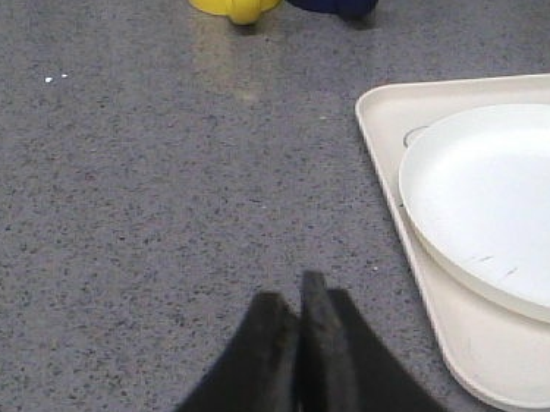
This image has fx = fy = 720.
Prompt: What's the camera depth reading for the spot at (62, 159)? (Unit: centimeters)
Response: approx. 45.8 cm

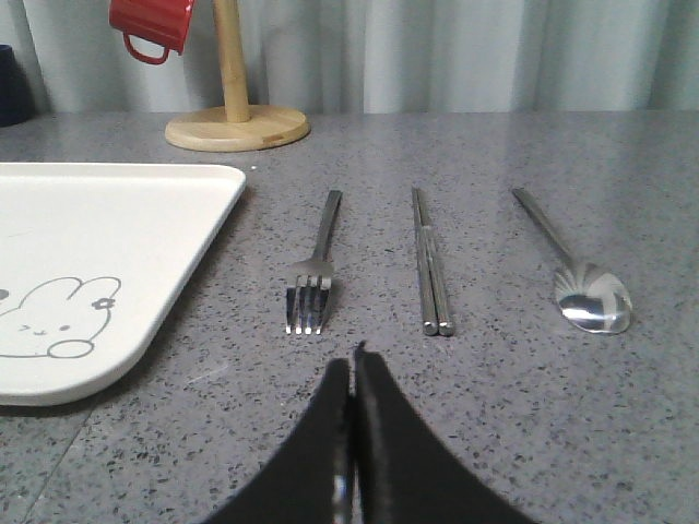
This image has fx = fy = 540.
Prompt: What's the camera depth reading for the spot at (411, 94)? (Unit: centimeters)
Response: approx. 63.7 cm

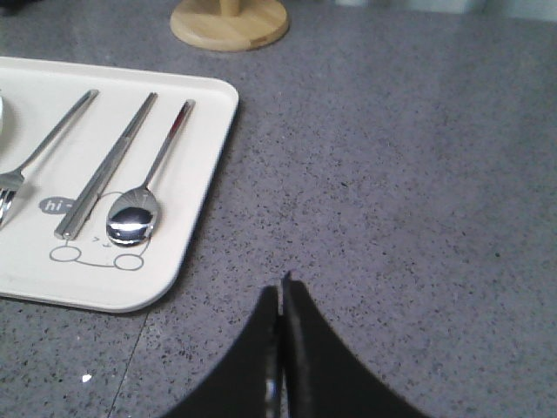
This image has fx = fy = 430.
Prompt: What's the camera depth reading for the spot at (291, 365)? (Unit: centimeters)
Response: approx. 8.5 cm

